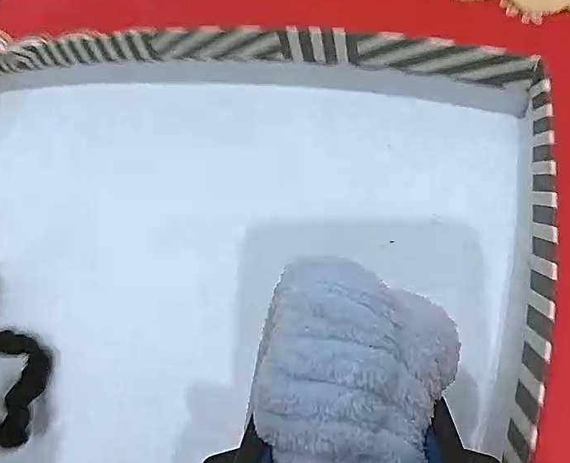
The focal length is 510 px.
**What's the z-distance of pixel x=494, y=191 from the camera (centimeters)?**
19.0 cm.

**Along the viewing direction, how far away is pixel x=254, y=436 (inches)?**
3.8 in.

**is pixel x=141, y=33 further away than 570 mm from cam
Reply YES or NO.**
NO.

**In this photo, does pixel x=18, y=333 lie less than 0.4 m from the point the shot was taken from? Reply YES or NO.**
YES.

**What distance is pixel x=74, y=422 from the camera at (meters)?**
0.185 m.

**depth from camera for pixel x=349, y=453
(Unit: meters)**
0.087 m.

